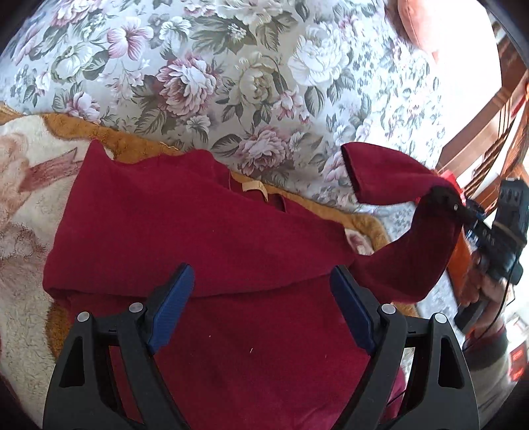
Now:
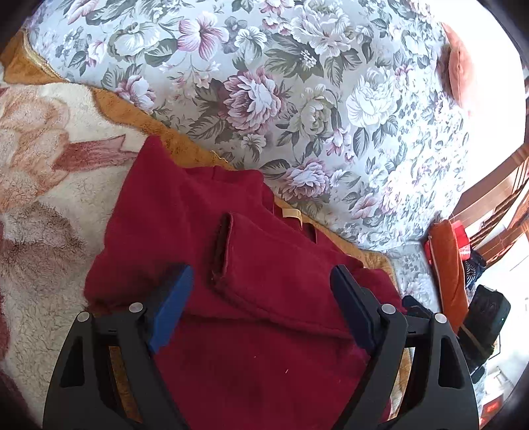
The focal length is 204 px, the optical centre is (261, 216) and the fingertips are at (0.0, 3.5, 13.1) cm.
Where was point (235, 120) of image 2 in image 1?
[174, 107]
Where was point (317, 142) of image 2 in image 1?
[264, 108]
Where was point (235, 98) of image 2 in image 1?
[170, 87]
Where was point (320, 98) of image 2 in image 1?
[257, 65]
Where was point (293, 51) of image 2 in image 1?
[220, 28]
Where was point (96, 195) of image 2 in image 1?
[53, 205]
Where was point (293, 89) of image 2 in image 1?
[226, 63]
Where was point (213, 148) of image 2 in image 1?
[161, 139]
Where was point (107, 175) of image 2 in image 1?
[62, 186]
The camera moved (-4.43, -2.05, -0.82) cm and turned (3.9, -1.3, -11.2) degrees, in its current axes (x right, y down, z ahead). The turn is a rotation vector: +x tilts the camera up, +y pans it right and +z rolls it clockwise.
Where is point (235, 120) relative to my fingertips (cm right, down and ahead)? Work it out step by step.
Same point in image 1: (174, 107)
Lens distortion: too large to triangulate
Depth by eye ≈ 23.4 cm
Right of the camera ≈ -3.3 cm
Down from the camera ≈ -12.1 cm
Offset = (right, down, depth) - fingertips = (-3.3, -12.1, 23.4) - (0.0, 3.5, 13.1) = (-3.3, -15.6, 10.3) cm
Would closing now pinch that exact spot? no
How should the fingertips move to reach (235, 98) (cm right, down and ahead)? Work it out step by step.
Same point in image 1: (170, 87)
Lens distortion: too large to triangulate
Depth by eye ≈ 21.5 cm
Right of the camera ≈ -3.2 cm
Down from the camera ≈ -14.2 cm
Offset = (right, down, depth) - fingertips = (-3.2, -14.2, 21.5) - (0.0, 3.5, 13.1) = (-3.2, -17.7, 8.4) cm
Would closing now pinch that exact spot? no
